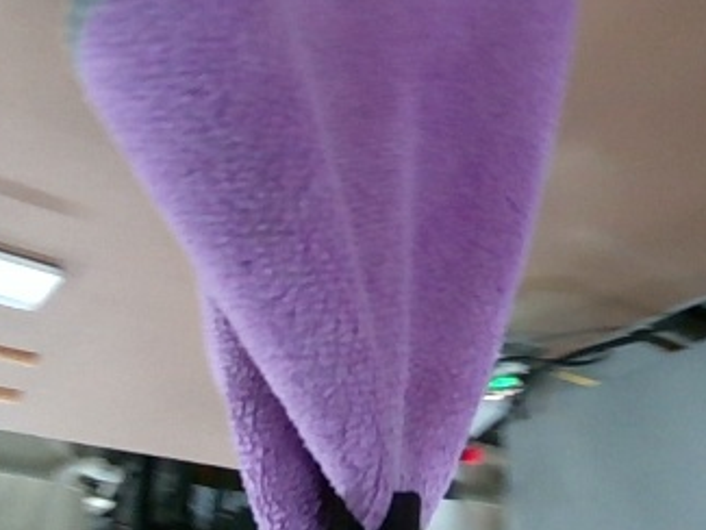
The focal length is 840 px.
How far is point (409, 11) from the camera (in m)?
0.244
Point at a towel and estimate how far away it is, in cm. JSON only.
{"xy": [411, 96], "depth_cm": 21.7}
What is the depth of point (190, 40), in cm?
16.5
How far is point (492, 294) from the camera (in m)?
0.187
